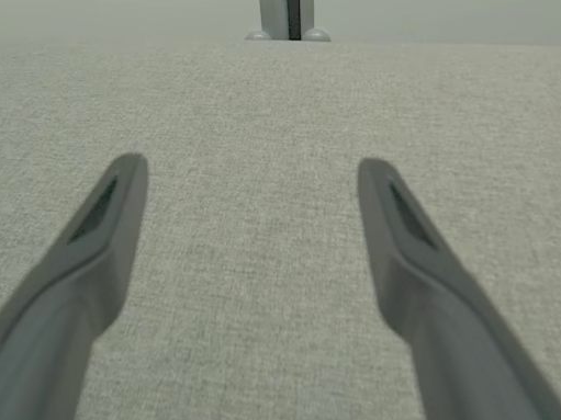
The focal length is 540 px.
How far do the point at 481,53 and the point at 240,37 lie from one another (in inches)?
15.61

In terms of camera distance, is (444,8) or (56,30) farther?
(56,30)

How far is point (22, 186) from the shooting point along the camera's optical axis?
0.26 meters

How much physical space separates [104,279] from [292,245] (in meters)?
0.14

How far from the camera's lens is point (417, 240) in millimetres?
86

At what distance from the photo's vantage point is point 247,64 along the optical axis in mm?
363

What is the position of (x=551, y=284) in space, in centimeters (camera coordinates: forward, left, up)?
(20.3, -9.9, -2.7)

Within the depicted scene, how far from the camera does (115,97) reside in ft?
1.08

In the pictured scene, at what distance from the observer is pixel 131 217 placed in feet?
0.30

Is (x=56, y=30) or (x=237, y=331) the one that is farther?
(x=56, y=30)

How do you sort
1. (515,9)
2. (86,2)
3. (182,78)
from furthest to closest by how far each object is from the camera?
(86,2) → (515,9) → (182,78)

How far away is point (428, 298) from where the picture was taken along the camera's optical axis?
7.8 cm

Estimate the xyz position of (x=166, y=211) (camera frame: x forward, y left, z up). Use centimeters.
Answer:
(24.1, 5.1, 0.0)

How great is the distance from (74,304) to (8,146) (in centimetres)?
25.1

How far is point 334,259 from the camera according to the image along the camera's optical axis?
8.47 inches

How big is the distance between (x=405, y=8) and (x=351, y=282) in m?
0.53

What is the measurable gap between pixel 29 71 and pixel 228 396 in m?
0.30

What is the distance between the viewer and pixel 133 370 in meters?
0.19

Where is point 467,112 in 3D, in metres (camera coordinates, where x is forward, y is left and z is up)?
(0.293, -0.102, 0.054)

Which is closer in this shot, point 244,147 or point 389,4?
point 244,147

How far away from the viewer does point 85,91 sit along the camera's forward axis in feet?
1.10

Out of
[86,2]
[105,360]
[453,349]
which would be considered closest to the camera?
[453,349]

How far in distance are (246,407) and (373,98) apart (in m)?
0.20
